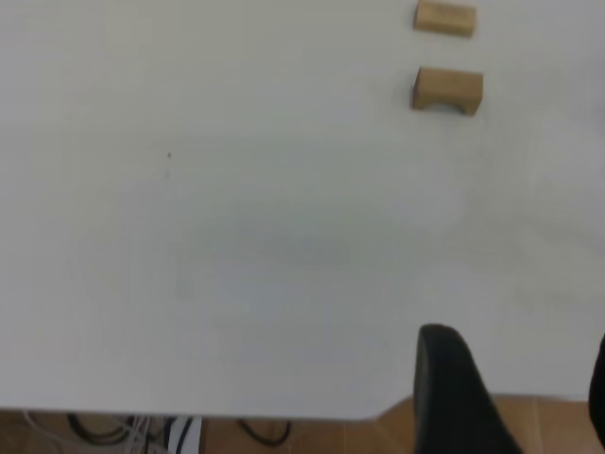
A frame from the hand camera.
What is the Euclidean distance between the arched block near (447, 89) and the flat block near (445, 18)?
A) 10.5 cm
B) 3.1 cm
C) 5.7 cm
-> A
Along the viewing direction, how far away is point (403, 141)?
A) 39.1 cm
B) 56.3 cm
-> B
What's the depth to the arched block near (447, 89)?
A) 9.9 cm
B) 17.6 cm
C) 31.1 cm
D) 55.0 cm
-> D
